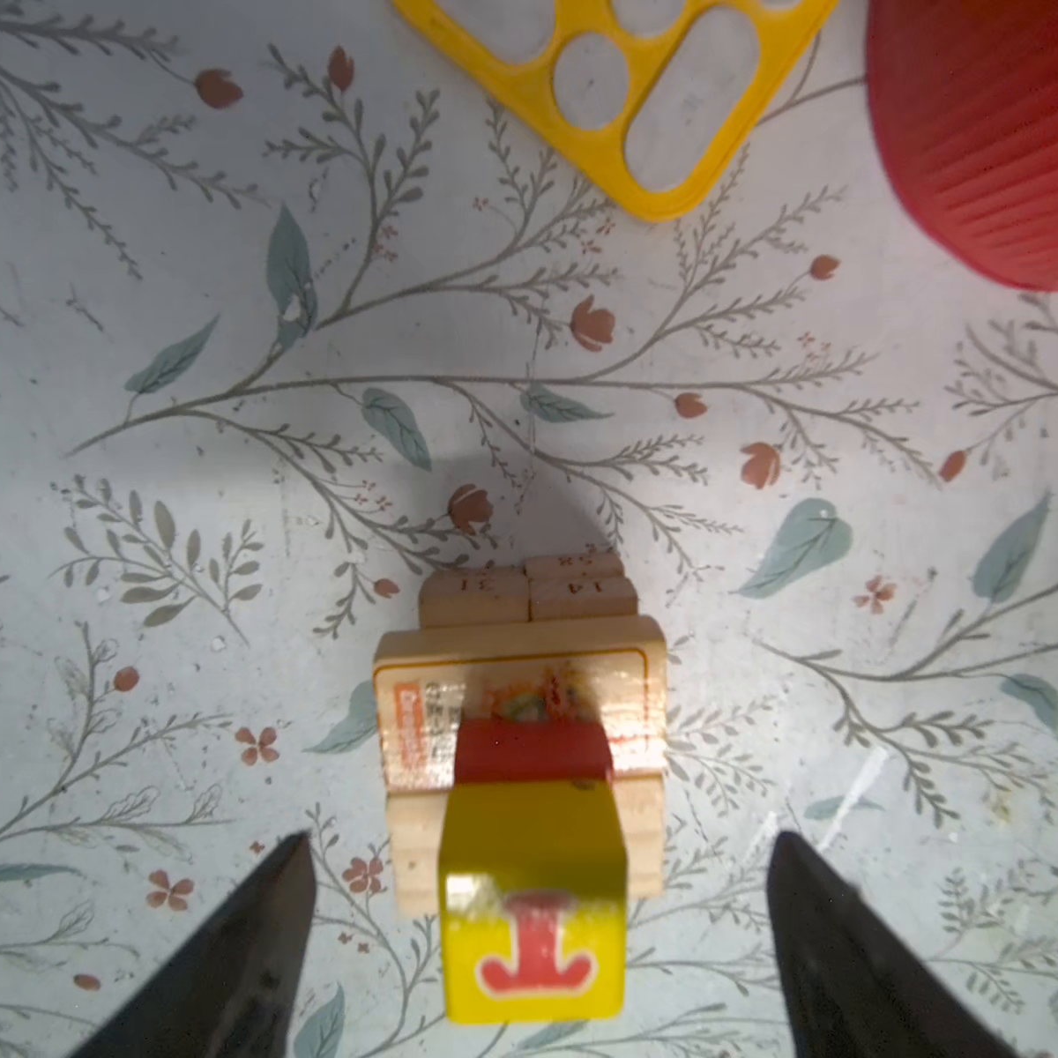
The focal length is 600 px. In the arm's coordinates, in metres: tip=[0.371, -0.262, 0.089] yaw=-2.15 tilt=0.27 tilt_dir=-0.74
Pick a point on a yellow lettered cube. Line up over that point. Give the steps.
Yellow lettered cube: pixel (532, 880)
Where the gripper would land: (534, 873)
Gap right in the picture ≈ 0.000 m
Gap up in the picture ≈ 0.001 m
Picture right, in the arm's axes = (cos(yaw), sin(yaw)) = (cos(-2.15), sin(-2.15)) = (-0.547, -0.837)
Picture up, in the arm's axes = (-sin(yaw), cos(yaw)) = (0.837, -0.547)
Move = gap right × picture right + gap up × picture up = 0.000 × (-0.547, -0.837) + 0.001 × (0.837, -0.547) = (0.001, -0.001) m
Target = tip + move = (0.371, -0.262) + (0.001, -0.001) = (0.372, -0.263) m
Length of the move = √(0.001² + (-0.001)²) = 0.001 m
Lined up to begin with (within 0.02 m)? 0.001 < 0.02, so yes
